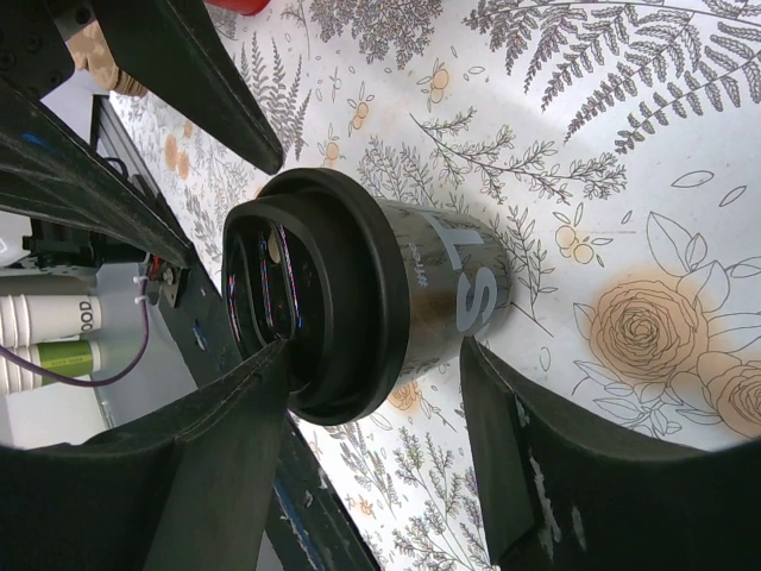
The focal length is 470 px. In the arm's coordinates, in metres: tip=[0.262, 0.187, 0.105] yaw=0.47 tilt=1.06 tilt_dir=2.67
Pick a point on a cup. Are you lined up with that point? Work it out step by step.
Cup: at (376, 286)
Where the gripper would land, going straight down: (376, 350)
Error right in the image ≈ 0.006 m
Error up in the image ≈ 0.021 m
Image right, in the arm's axes = (cos(yaw), sin(yaw)) = (cos(0.47), sin(0.47)) = (0.892, 0.453)
Image up, in the arm's axes = (-sin(yaw), cos(yaw)) = (-0.453, 0.892)
Move = error right × image right + error up × image up = 0.006 × (0.892, 0.453) + 0.021 × (-0.453, 0.892) = (-0.004, 0.021) m
Target = tip + move = (0.262, 0.187) + (-0.004, 0.021) = (0.258, 0.208) m
Distance to move = √((-0.004)² + 0.021²) = 0.021 m
Lined up (within 0.02 m)? 0.021 ≥ 0.02, so no
